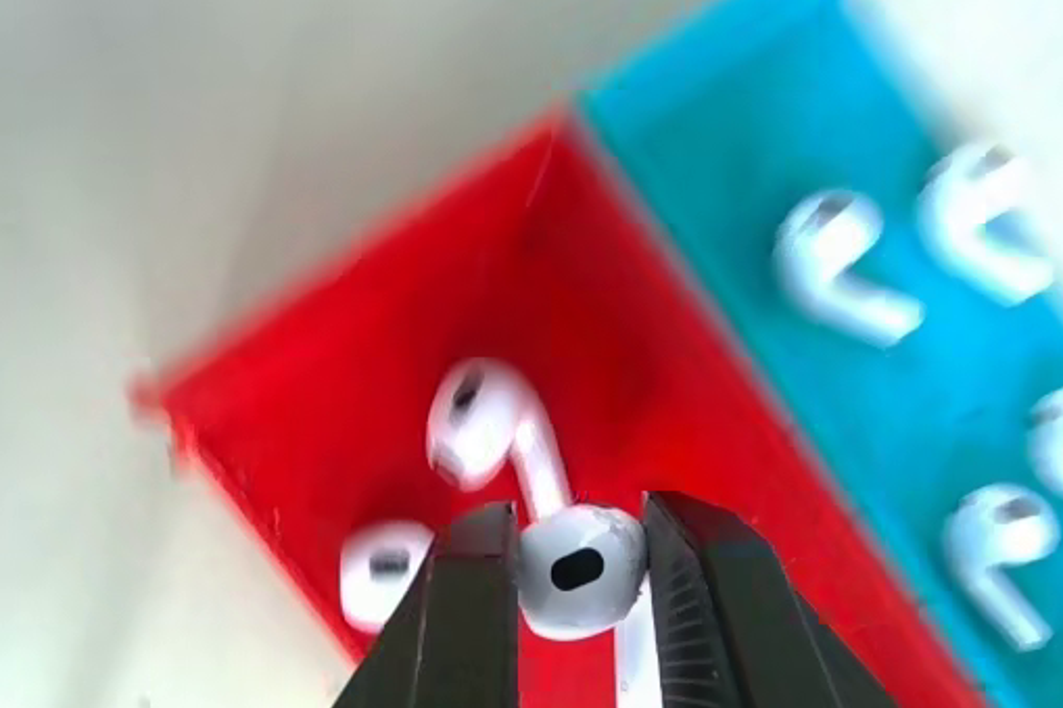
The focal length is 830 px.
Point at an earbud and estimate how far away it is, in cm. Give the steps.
Location: (1003, 525)
Edges: (993, 620), (1007, 485)
Size in the image = sqrt((1007 - 993)^2 + (620 - 485)^2) = 136 px
True size: about 2.9 cm
Depth = focal length * true size / size in the image = 830 * 2.9 / 136 = 17.7 cm
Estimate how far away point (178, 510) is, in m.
0.153
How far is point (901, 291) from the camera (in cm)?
18.2
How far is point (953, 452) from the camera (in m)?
0.182
